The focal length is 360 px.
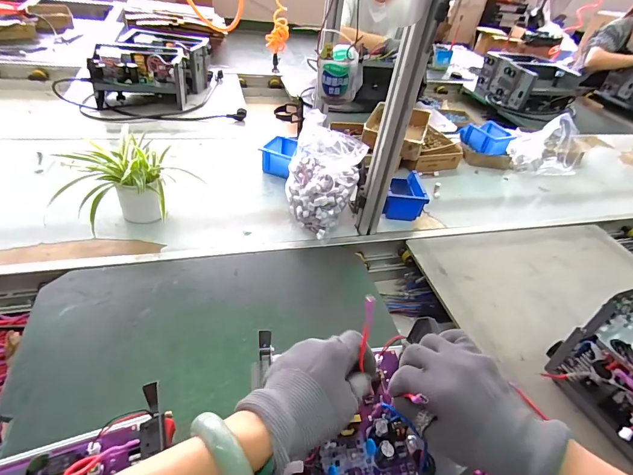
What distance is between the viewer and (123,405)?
1.629 feet

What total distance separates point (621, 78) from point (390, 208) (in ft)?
6.418

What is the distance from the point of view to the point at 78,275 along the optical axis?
658 millimetres

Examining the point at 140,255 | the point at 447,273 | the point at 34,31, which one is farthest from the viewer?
the point at 34,31

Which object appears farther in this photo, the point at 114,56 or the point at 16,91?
the point at 16,91

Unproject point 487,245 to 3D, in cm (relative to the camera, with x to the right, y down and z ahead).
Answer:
(41.2, 1.8, 86.8)

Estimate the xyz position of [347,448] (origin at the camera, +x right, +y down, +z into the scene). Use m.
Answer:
(0.030, 0.206, 0.352)

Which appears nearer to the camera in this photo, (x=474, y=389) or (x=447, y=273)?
(x=474, y=389)

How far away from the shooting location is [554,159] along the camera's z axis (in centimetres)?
118.4

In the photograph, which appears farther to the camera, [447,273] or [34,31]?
[34,31]

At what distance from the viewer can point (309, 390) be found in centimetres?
27.7

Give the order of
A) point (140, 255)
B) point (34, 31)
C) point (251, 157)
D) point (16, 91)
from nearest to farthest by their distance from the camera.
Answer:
point (140, 255)
point (251, 157)
point (16, 91)
point (34, 31)

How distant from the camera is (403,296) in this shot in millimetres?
804

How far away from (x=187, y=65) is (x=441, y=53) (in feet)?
4.670

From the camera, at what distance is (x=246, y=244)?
2.520ft

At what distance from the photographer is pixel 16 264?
66.5cm

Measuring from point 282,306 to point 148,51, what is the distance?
3.418 feet

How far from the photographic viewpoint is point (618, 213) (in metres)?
1.201

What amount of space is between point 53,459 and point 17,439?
0.218 metres

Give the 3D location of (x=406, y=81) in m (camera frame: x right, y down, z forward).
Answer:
(0.152, -0.265, 0.614)

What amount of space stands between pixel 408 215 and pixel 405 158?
0.805 ft

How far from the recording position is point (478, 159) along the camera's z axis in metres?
1.192

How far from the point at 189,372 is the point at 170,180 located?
0.397 m
